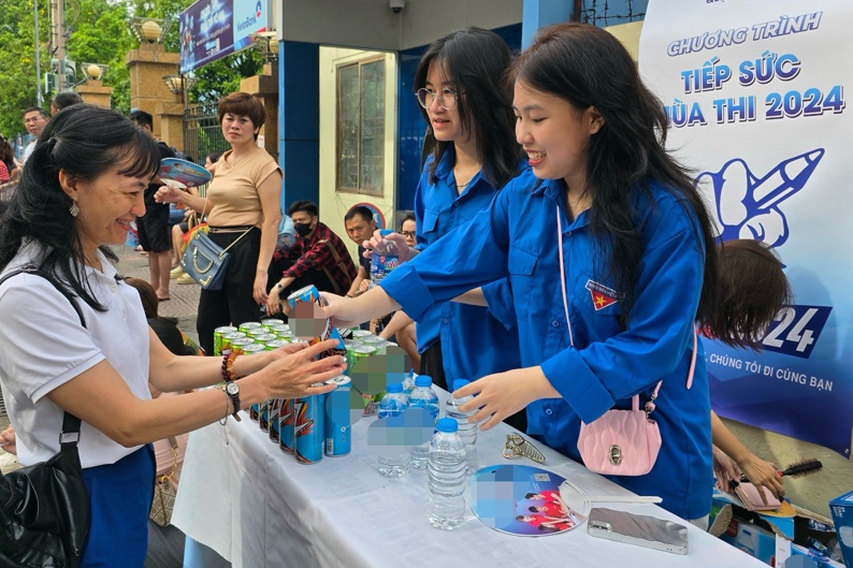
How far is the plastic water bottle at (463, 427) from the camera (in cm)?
151.9
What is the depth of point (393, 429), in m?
1.623
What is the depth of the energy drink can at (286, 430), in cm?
162.3
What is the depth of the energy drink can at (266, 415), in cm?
177.4
